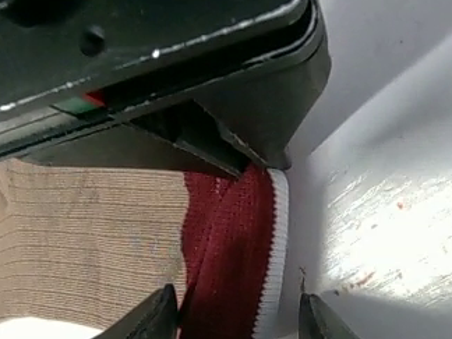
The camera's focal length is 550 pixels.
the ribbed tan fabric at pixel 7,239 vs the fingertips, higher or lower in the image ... higher
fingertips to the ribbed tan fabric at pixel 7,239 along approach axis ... 6.0 cm
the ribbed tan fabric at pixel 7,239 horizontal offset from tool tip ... left by 9.8 cm
